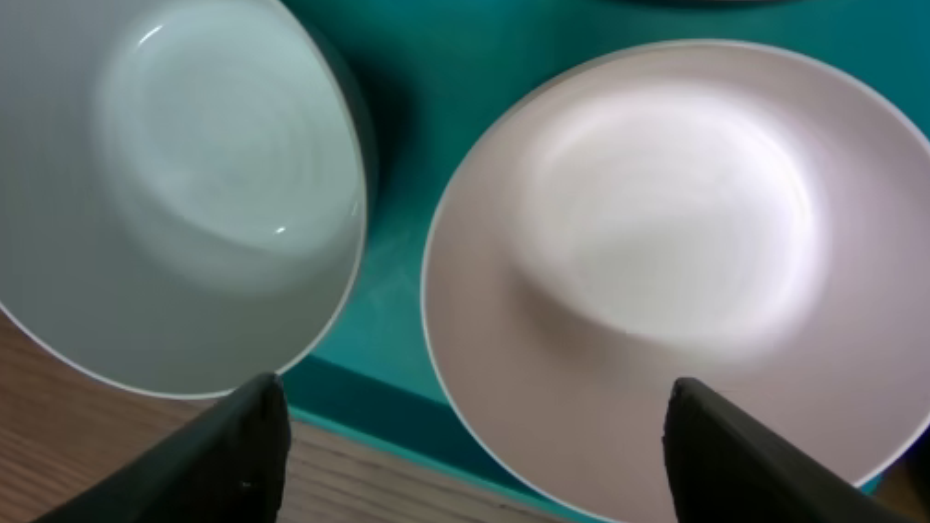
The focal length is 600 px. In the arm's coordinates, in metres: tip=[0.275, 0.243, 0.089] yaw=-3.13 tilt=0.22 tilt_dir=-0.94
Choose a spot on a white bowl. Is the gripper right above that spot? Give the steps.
White bowl: at (144, 155)
Going straight down, the gripper lands at: (509, 249)
Error right in the image ≈ -0.122 m
Error up in the image ≈ 0.020 m
Image right, in the arm's axes = (cos(yaw), sin(yaw)) = (cos(-3.13), sin(-3.13)) = (-1.000, -0.012)
Image up, in the arm's axes = (-sin(yaw), cos(yaw)) = (0.012, -1.000)
Move = error right * image right + error up * image up = -0.122 * (-1.000, -0.012) + 0.020 * (0.012, -1.000) = (0.122, -0.019) m
Target = tip + move = (0.275, 0.243) + (0.122, -0.019) = (0.397, 0.224) m
Length of the move = sqrt(0.122^2 + (-0.019)^2) = 0.123 m
Lined up (within 0.02 m)? 0.123 >= 0.02, so no
